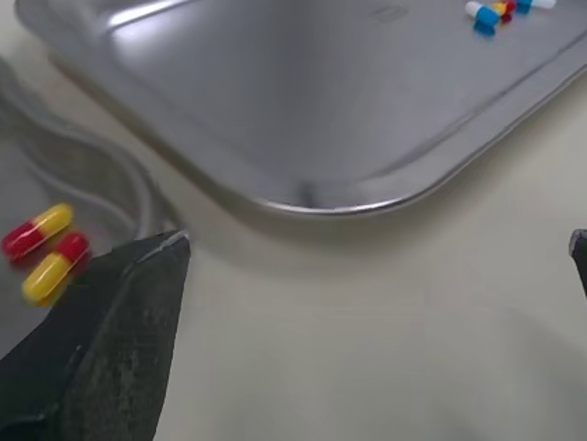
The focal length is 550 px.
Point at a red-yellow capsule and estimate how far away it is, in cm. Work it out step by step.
Pixel: (53, 268)
Edges: (28, 298), (84, 235)
Size in the image = sqrt((84 - 28)^2 + (298 - 235)^2) = 84 px
Real size ≈ 2.2 cm
Depth = focal length * real size / size in the image = 550 * 2.2 / 84 = 14.4 cm
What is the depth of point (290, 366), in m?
0.134
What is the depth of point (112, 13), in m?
0.268
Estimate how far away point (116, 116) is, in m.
0.206
